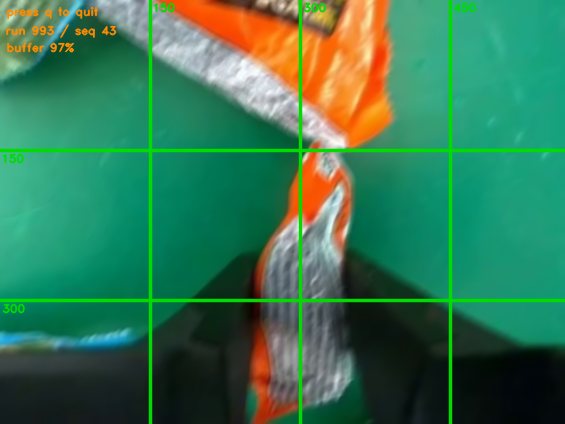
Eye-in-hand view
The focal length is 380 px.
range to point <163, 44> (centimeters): 8.1
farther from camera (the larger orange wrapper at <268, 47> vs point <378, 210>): point <378, 210>
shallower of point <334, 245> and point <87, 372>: point <87, 372>
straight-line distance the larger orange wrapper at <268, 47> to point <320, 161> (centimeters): 2.8
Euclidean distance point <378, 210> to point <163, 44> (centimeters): 6.8
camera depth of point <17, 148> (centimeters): 9.9
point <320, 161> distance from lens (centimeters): 9.2
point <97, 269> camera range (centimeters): 10.9
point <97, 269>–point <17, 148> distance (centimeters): 4.0
